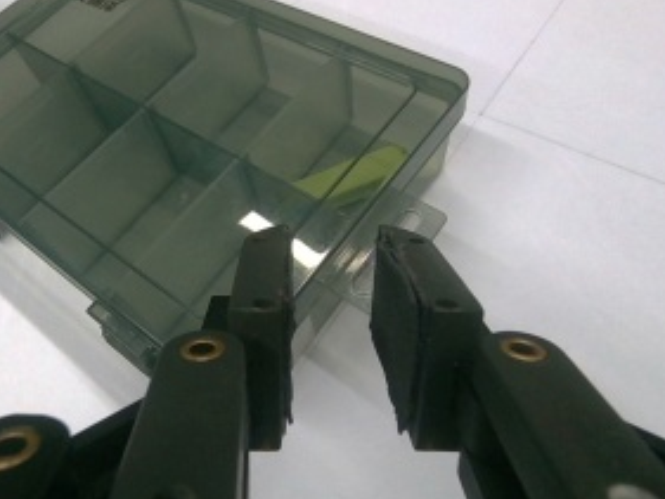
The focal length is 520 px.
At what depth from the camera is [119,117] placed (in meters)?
0.213

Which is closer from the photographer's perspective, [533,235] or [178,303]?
[178,303]

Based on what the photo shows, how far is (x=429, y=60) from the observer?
18.5cm

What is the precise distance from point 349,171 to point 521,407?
110 millimetres

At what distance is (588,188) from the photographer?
0.677 feet

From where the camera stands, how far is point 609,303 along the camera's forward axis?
0.600 feet

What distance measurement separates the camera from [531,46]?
24.7cm

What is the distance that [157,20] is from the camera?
231mm

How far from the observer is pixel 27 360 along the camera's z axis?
187 mm

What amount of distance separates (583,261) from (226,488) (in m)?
0.175

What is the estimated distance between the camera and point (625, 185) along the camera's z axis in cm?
20.6

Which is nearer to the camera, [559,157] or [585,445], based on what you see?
[585,445]

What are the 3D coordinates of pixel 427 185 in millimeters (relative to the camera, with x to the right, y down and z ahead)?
(38, -26, 212)

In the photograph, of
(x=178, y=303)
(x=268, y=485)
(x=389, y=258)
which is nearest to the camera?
(x=389, y=258)

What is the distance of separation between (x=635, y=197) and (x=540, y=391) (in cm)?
16.7

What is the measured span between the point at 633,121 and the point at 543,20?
0.070 metres

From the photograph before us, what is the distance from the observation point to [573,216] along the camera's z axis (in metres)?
0.200

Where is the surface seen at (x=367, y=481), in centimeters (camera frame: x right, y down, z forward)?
(1.1, 7.2, 16.0)

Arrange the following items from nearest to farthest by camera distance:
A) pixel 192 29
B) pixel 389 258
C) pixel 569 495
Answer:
pixel 569 495
pixel 389 258
pixel 192 29

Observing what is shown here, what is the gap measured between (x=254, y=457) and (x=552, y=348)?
0.119 m

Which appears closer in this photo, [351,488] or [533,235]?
[351,488]

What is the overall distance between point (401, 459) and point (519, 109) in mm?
154

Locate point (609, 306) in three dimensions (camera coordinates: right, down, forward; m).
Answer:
(0.094, 0.019, 0.182)
